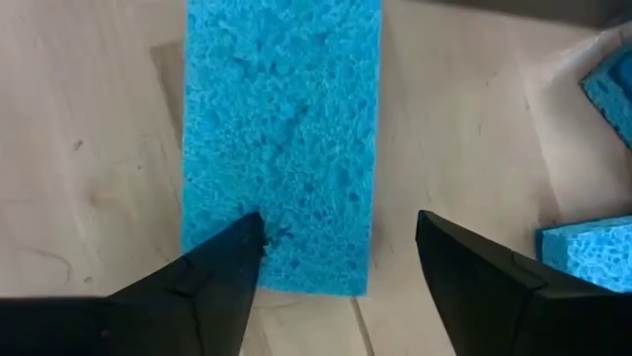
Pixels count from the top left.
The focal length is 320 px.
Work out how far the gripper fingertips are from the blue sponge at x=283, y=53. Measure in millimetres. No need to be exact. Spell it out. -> sixty-two millimetres
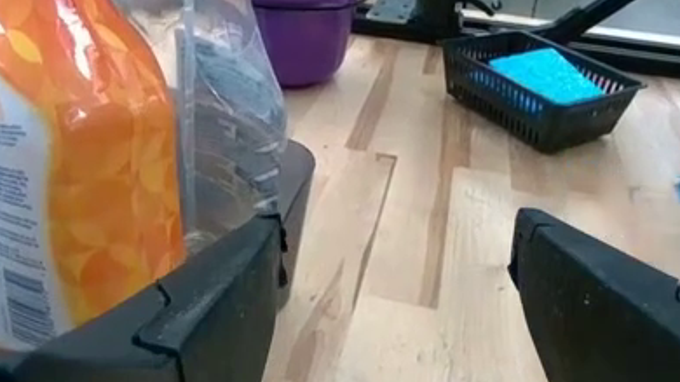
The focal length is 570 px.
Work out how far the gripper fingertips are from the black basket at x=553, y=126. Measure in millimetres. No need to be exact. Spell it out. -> three hundred seventy-nine millimetres
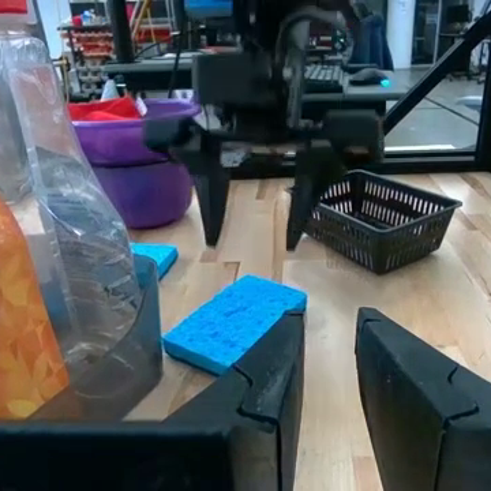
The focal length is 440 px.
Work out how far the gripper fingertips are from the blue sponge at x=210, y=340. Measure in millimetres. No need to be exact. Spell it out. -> two hundred seventeen millimetres
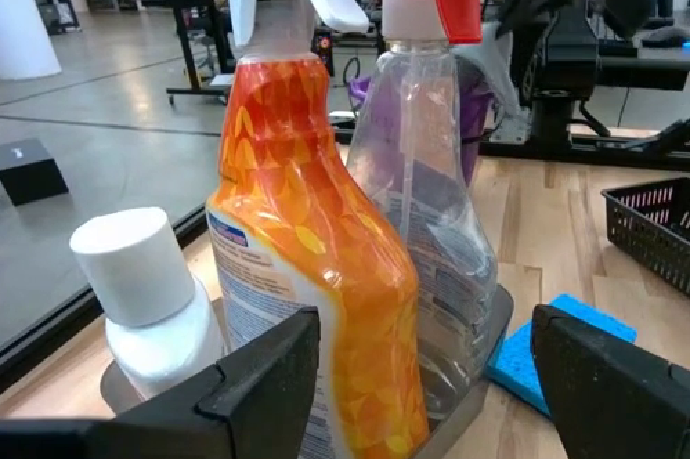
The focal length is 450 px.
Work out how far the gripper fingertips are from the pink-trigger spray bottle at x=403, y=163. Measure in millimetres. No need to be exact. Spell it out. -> one hundred twenty-three millimetres
